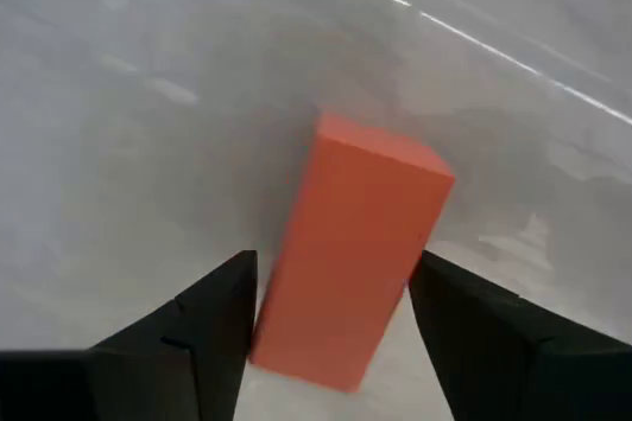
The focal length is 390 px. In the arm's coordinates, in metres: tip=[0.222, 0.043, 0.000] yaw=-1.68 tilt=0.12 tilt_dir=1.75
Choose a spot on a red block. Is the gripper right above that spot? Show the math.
Red block: at (353, 249)
Where the gripper would land: (342, 271)
Offset right in the image ~ 0.002 m
Offset up in the image ~ 0.019 m
Image right, in the arm's axes = (cos(yaw), sin(yaw)) = (cos(-1.68), sin(-1.68)) = (-0.109, -0.994)
Image up, in the arm's axes = (-sin(yaw), cos(yaw)) = (0.994, -0.109)
Move = offset right * image right + offset up * image up = 0.002 * (-0.109, -0.994) + 0.019 * (0.994, -0.109) = (0.019, -0.004) m
New position = tip + move = (0.222, 0.043) + (0.019, -0.004) = (0.241, 0.039) m
Length of the move = sqrt(0.019**2 + (-0.004)**2) = 0.019 m
Lined up (within 0.02 m)? 0.019 < 0.02, so yes
